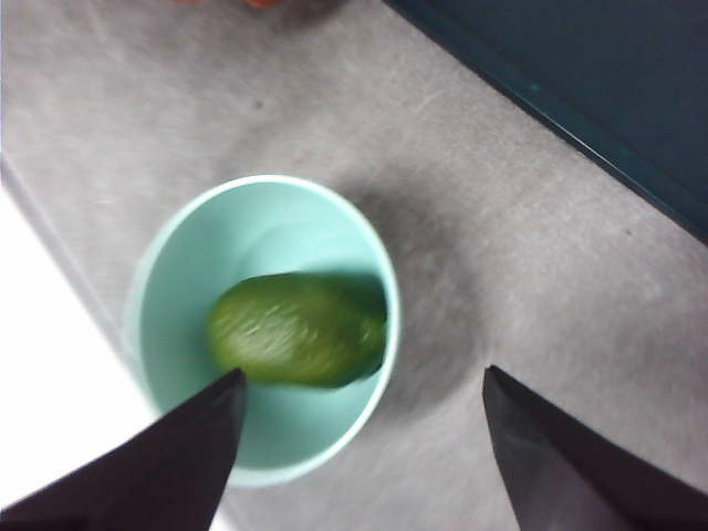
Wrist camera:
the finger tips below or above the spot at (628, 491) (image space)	above
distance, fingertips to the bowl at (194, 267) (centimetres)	13.6
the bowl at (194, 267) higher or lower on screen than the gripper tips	higher
